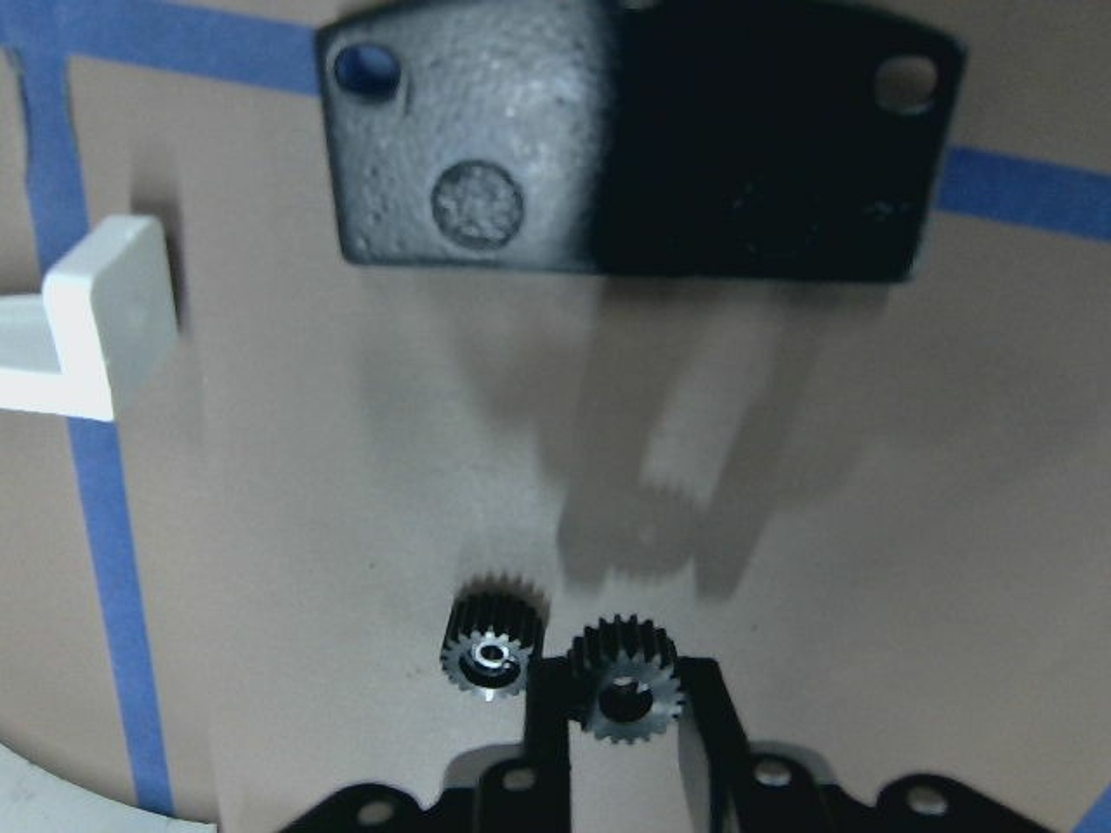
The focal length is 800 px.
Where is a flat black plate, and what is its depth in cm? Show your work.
Location: (624, 150)
Endpoints: (326, 126), (943, 145)
Span in the image = √((943 − 326)² + (145 − 126)²) = 617 px
Physical span ≈ 8.8 cm
Distance from the camera = focal length × physical span / span in the image = 800 × 8.8 / 617 = 11.4 cm
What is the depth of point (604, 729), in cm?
15.0
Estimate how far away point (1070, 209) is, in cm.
12.7
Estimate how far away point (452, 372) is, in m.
0.148
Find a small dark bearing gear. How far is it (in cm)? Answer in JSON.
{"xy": [620, 689], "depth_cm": 15.2}
